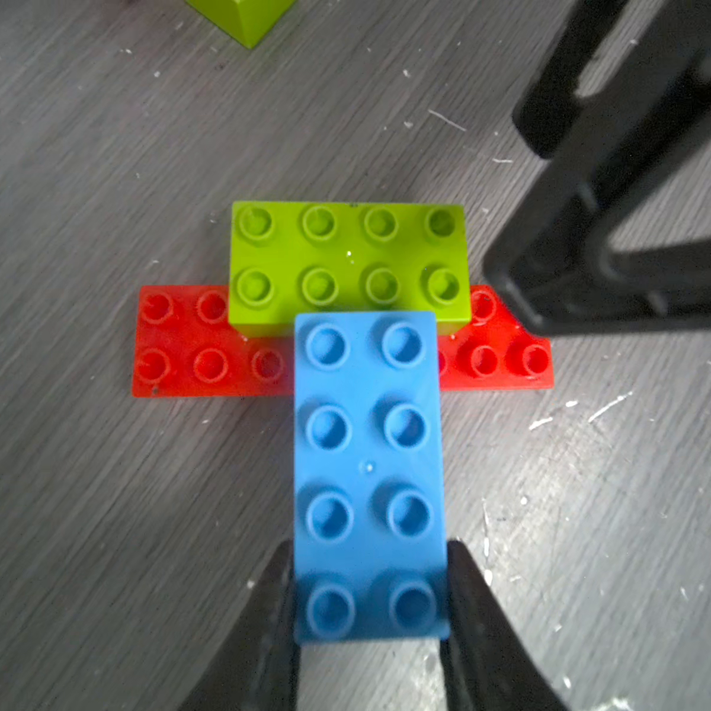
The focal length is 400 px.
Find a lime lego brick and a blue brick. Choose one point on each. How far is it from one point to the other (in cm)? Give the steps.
Lime lego brick: at (316, 255), depth ≈ 10.3 cm
Blue brick: at (368, 391), depth ≈ 8.5 cm
Difference across the image ≈ 3.4 cm
Depth difference = 10.3 - 8.5 = 1.8 cm
Total distance = √(difference across the image² + depth difference²) = √(3.4² + 1.8²) = 3.8 cm
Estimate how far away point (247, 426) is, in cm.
13.3
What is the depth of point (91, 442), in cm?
12.8
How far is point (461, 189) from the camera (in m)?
0.15
